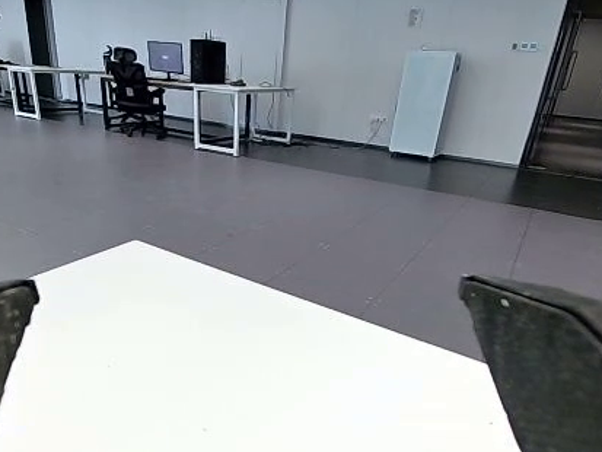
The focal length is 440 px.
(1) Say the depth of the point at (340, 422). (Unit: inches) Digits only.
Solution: 13.3
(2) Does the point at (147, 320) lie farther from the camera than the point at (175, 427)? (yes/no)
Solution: yes
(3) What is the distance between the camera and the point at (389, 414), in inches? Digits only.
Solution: 13.8
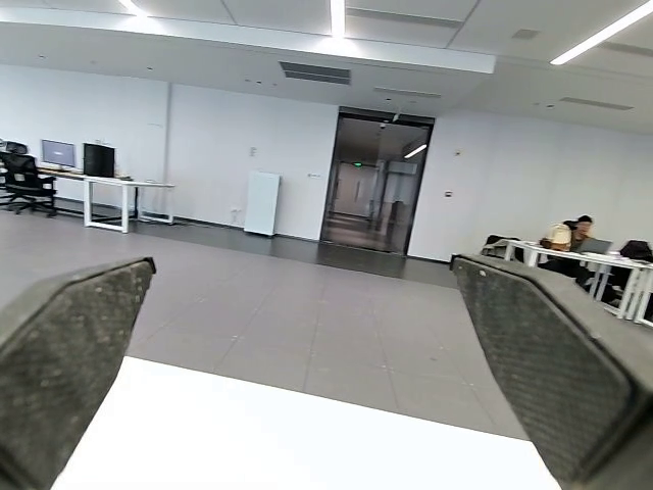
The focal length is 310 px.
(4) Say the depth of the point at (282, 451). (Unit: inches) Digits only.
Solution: 14.1
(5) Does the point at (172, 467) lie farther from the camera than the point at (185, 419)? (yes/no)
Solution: no
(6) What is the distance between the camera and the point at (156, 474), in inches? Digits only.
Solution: 12.2
